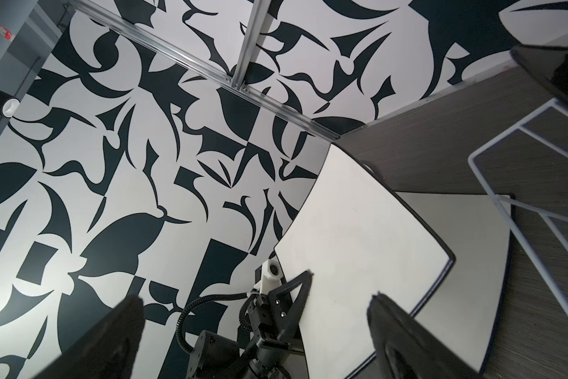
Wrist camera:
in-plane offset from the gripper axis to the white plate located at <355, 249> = right: 4.8 inches and down: 4.8 inches
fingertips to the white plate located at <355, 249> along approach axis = 6.0 inches
